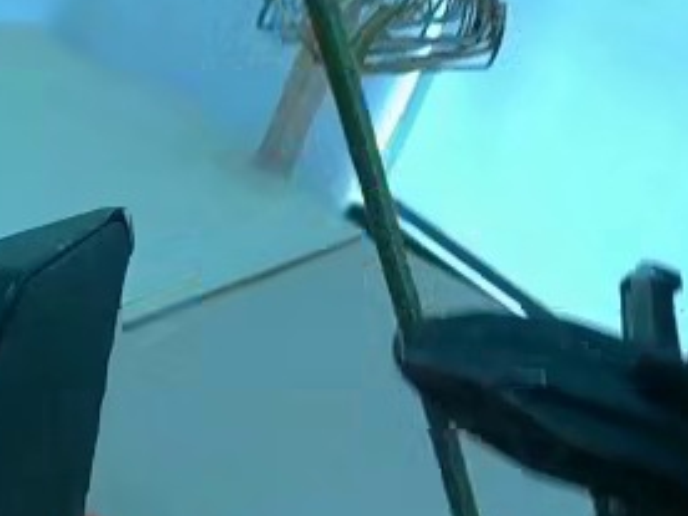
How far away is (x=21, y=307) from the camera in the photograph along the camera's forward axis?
0.251ft

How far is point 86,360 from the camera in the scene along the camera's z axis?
0.094m

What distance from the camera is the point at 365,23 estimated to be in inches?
29.99

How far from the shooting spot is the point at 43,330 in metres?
0.081

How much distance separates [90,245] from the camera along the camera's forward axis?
94 millimetres

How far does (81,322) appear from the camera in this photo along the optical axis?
92mm
